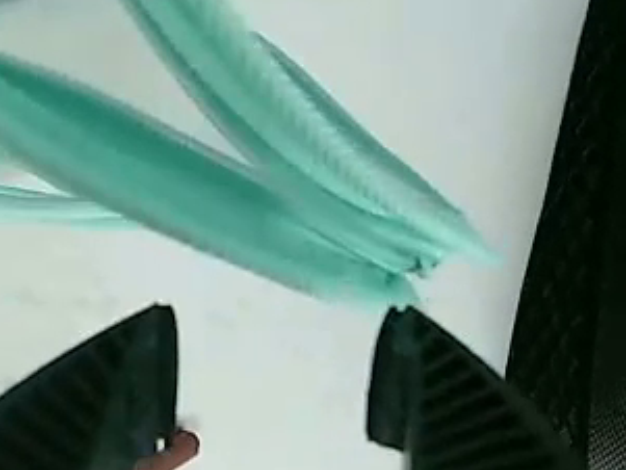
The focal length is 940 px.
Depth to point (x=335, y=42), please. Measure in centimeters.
40.7
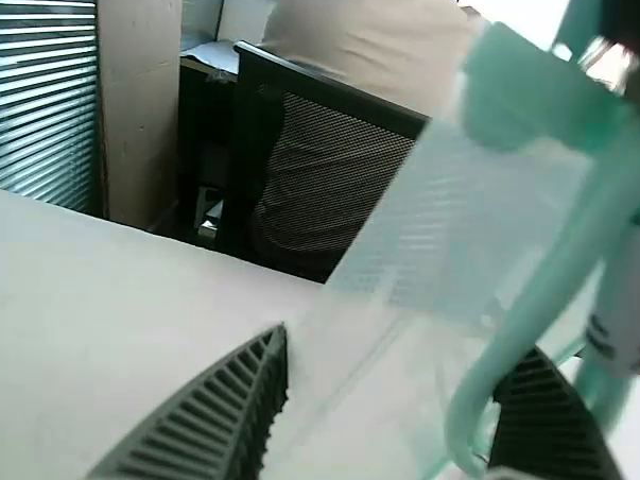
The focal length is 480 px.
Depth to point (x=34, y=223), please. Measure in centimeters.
41.3
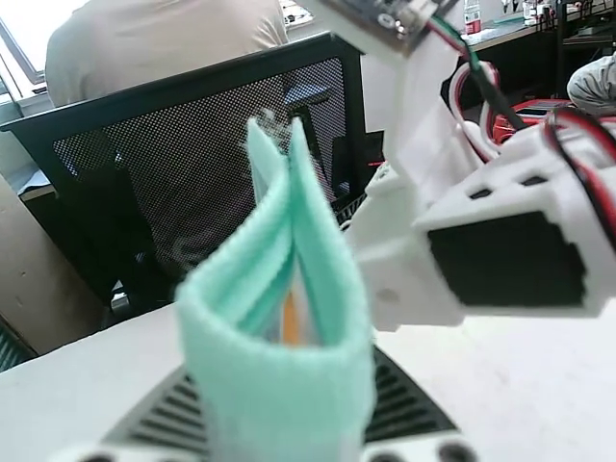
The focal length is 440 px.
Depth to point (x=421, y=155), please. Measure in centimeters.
15.0
